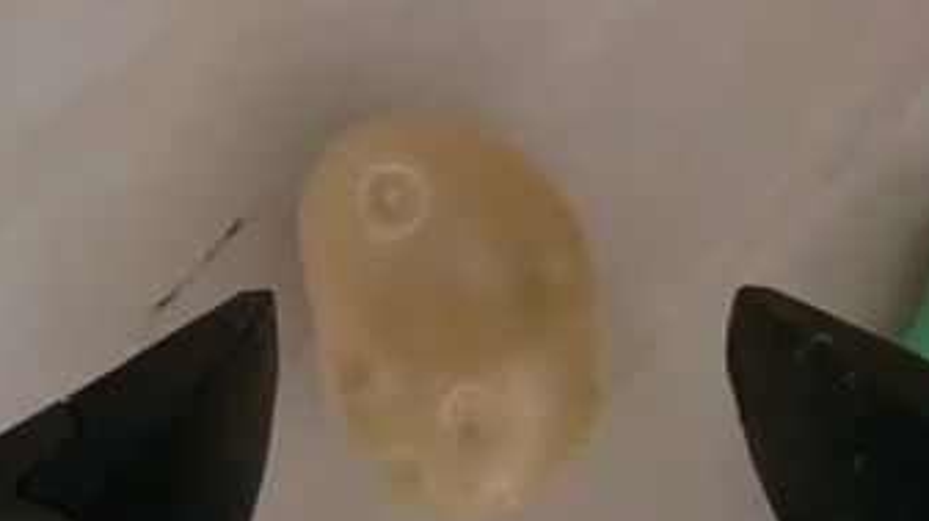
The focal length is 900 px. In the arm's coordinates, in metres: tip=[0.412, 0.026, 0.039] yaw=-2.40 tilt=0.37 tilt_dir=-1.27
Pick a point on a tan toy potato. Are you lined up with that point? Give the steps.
Tan toy potato: pixel (442, 246)
Spot straight below the gripper: (469, 317)
Gap right in the picture ≈ -0.003 m
Gap up in the picture ≈ 0.008 m
Picture right, in the arm's axes = (cos(yaw), sin(yaw)) = (cos(-2.40), sin(-2.40)) = (-0.737, -0.675)
Picture up, in the arm's axes = (-sin(yaw), cos(yaw)) = (0.675, -0.737)
Move = gap right * picture right + gap up * picture up = -0.003 * (-0.737, -0.675) + 0.008 * (0.675, -0.737) = (0.008, -0.004) m
Target = tip + move = (0.412, 0.026) + (0.008, -0.004) = (0.420, 0.022) m
Length of the move = sqrt(0.008^2 + (-0.004)^2) = 0.009 m
Lined up (within 0.02 m)? 0.009 < 0.02, so yes
